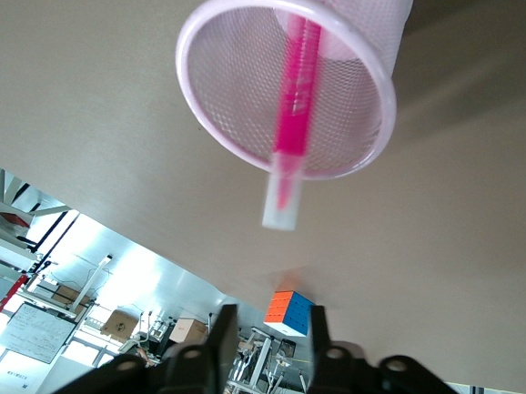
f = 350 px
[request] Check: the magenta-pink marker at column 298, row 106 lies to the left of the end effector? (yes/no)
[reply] No.
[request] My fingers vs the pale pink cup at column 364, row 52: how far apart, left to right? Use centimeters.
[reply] Right 3.1 cm.
